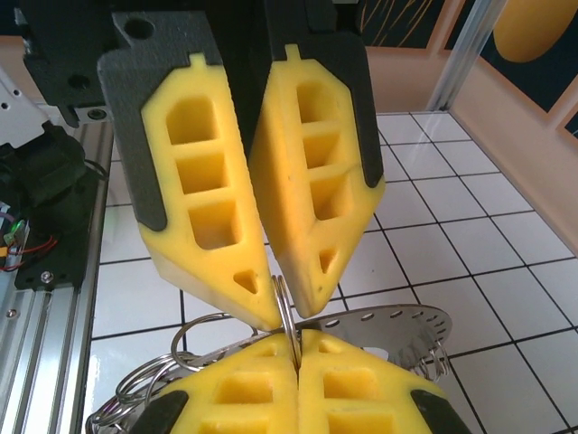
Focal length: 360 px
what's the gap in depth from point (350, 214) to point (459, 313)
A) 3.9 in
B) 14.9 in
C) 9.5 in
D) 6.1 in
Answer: B
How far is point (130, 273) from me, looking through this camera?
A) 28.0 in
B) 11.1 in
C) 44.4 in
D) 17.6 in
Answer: D
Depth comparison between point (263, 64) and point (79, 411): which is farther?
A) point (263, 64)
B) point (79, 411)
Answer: B
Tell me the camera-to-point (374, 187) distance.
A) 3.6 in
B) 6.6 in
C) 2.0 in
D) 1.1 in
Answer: A
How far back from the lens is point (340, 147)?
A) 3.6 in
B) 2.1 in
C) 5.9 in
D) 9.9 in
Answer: A
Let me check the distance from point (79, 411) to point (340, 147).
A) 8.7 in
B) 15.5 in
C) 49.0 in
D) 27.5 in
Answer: B
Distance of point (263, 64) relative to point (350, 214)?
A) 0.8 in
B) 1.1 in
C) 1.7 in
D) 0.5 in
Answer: C
